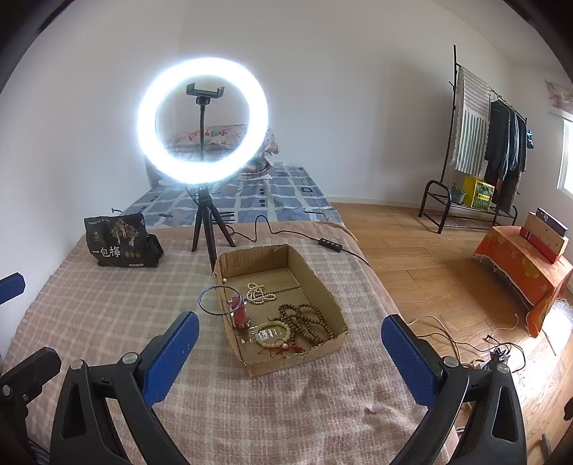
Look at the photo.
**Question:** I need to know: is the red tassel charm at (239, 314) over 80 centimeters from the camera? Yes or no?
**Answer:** No

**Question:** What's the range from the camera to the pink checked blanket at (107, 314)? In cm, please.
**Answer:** 34.0 centimeters

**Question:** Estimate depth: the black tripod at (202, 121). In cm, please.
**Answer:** 34.9 centimeters

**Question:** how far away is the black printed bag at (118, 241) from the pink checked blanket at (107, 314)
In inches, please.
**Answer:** 8.1 inches

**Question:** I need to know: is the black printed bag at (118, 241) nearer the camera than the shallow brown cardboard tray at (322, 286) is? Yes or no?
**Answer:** No

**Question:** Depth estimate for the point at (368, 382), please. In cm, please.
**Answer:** 28.1 centimeters

